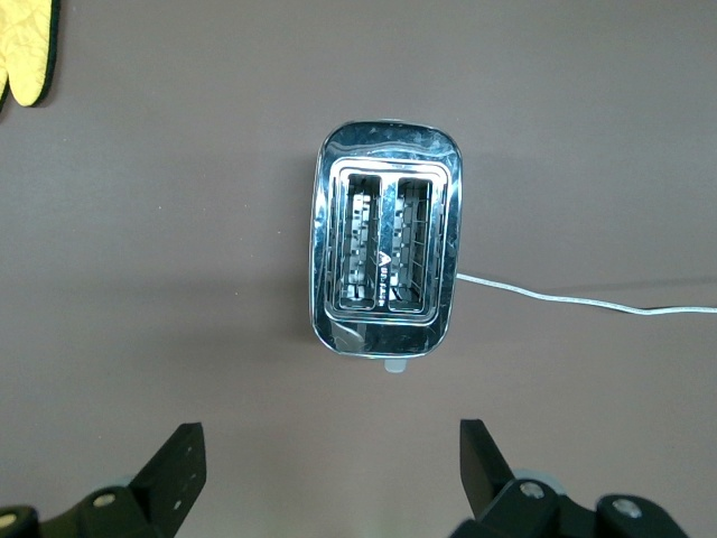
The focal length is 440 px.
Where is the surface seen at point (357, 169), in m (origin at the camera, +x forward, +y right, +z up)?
(0.445, -0.003, 0.104)

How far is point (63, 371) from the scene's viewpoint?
0.643 meters

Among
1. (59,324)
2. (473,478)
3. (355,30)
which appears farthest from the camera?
(59,324)

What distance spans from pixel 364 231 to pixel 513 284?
250 millimetres

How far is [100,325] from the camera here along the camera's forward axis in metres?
0.634

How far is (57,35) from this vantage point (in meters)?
0.583

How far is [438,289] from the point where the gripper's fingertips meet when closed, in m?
0.316

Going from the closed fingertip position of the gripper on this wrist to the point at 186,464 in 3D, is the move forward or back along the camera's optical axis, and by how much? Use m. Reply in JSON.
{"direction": "back", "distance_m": 0.029}

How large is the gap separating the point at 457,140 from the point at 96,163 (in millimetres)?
510

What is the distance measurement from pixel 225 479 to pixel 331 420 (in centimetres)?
19.1

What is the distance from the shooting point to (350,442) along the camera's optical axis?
2.193 ft

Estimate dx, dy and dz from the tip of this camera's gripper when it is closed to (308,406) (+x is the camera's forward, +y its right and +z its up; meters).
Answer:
(0.496, -0.069, -0.147)

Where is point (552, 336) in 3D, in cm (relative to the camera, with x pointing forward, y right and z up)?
(65.3, 29.0, -10.0)

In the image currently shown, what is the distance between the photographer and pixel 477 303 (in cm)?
64.4

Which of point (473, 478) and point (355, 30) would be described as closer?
point (473, 478)

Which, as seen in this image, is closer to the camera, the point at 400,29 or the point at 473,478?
the point at 473,478

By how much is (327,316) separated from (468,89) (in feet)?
1.260

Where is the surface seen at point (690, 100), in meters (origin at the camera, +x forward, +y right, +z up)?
(0.614, 0.471, 0.244)

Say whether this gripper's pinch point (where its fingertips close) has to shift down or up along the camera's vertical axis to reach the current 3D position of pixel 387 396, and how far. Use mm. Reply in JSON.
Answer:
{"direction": "down", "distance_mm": 131}

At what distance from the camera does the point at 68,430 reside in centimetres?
65.6

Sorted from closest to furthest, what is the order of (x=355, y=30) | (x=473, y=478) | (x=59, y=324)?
(x=473, y=478) → (x=355, y=30) → (x=59, y=324)

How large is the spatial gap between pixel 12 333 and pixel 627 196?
3.036 ft

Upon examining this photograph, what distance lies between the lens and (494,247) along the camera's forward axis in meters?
0.634

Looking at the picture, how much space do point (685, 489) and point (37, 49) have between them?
1.150m

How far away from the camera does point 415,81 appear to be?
60.3 cm

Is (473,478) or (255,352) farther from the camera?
(255,352)

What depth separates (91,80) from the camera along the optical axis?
1.943 ft
